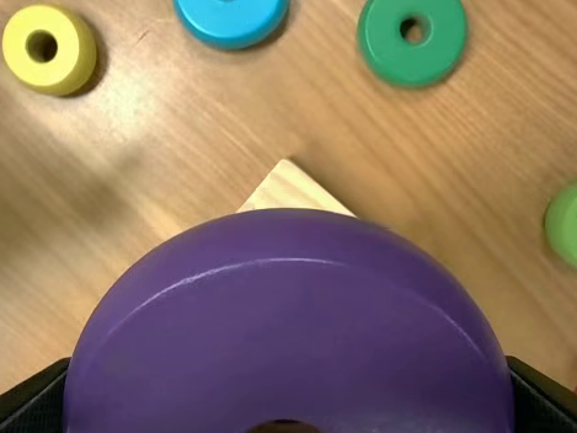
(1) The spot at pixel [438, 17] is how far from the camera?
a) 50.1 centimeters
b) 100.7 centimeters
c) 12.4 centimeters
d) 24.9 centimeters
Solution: d)
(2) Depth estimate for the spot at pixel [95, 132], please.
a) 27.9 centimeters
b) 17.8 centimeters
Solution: a)
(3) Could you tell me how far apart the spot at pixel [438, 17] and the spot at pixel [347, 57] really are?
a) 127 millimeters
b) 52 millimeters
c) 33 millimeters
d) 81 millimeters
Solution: b)
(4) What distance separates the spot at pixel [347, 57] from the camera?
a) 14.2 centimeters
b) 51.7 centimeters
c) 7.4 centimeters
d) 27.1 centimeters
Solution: d)
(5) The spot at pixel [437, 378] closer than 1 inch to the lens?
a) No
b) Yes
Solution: a)
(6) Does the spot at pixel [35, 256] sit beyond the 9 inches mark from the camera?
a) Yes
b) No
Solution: a)
